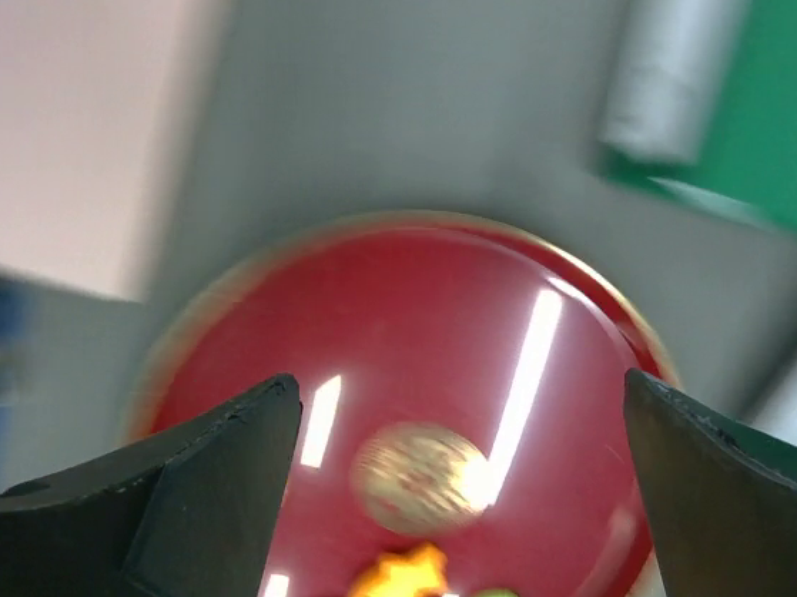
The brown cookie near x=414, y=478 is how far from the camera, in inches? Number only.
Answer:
12.5
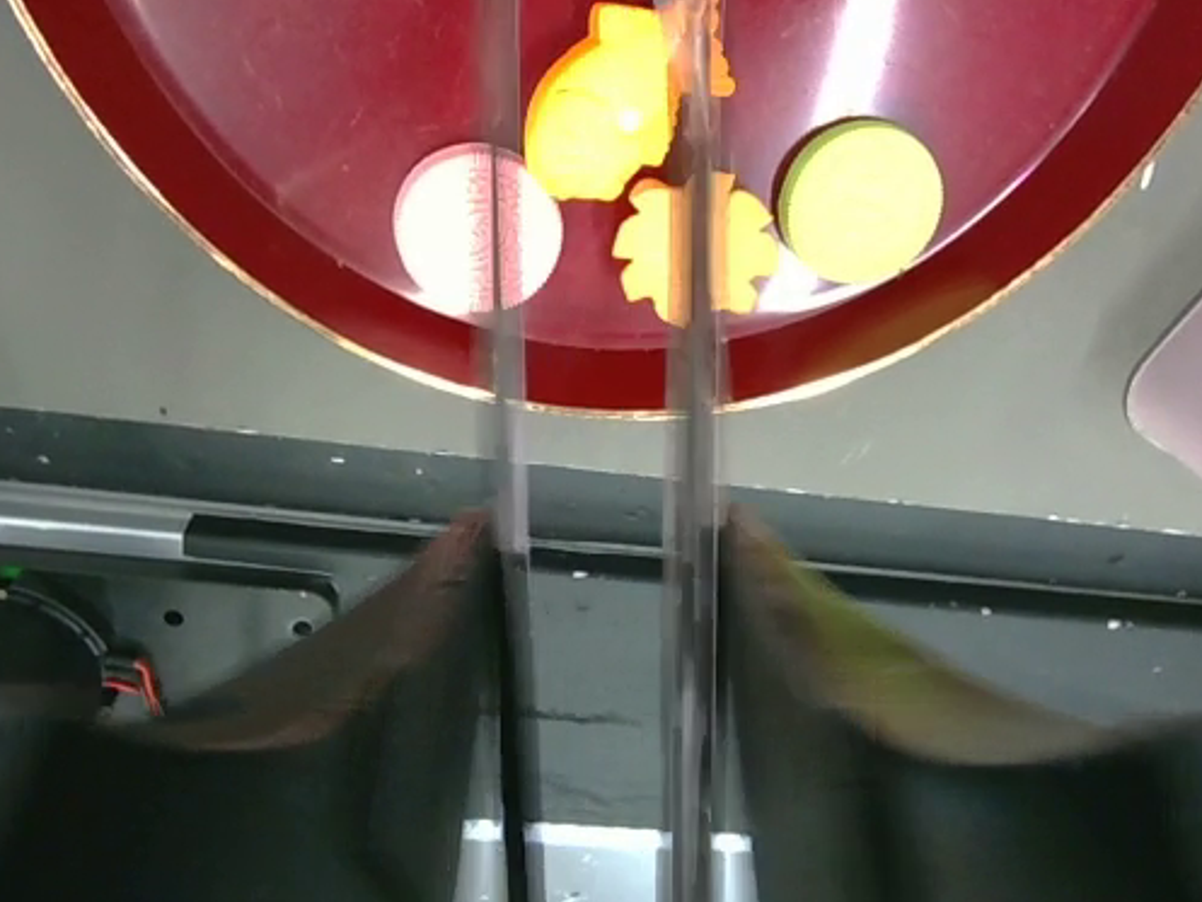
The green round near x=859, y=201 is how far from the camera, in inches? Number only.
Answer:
10.0
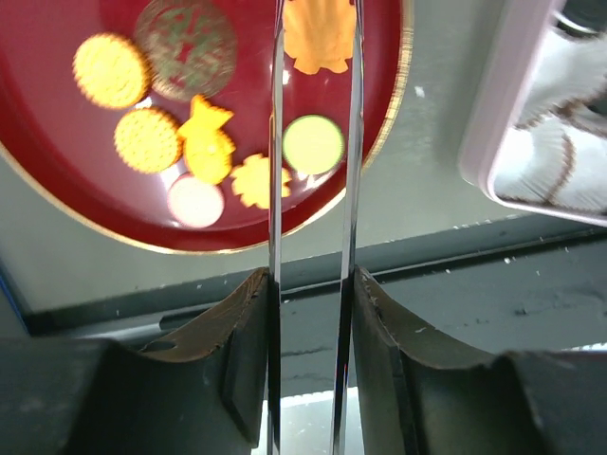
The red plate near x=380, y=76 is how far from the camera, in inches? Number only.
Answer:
10.3
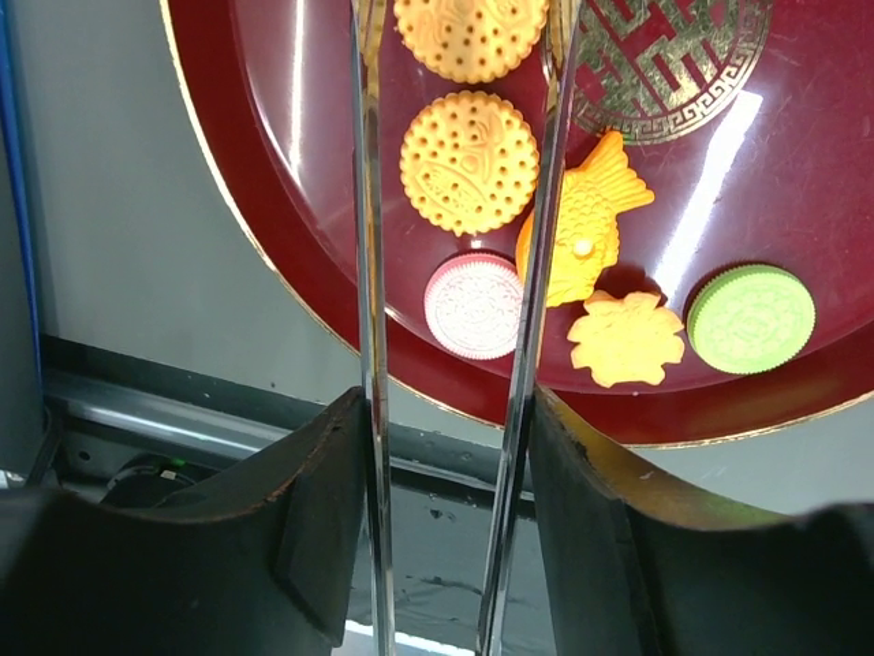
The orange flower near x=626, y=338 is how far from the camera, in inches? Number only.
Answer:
8.1
